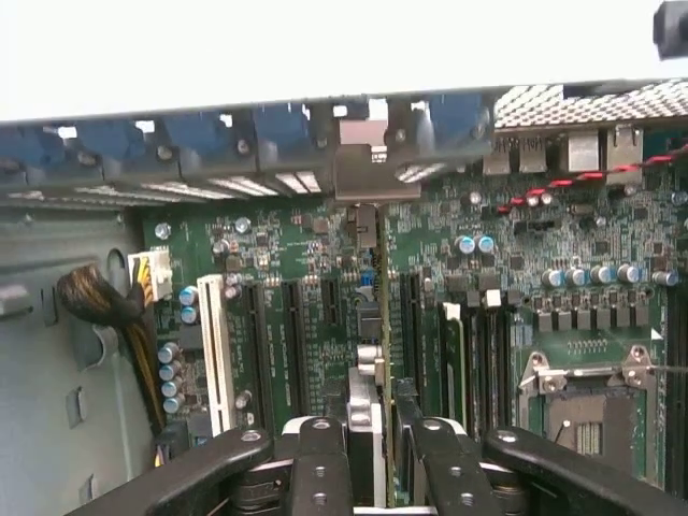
**Can you tell me which is farther away, pixel (143, 295) or pixel (497, 82)? Reply in plain English.**
That's pixel (143, 295).

**Pixel (539, 414): how much farther than pixel (424, 16)? Reply in plain English.**
It's 162 millimetres farther away.

**Work out which of pixel (314, 255) and pixel (113, 307) is closer to the camera. Reply in plain English.**
That's pixel (113, 307).

**Estimate the camera's range to pixel (550, 197). Reply in plain English.**
Close to 208 millimetres.

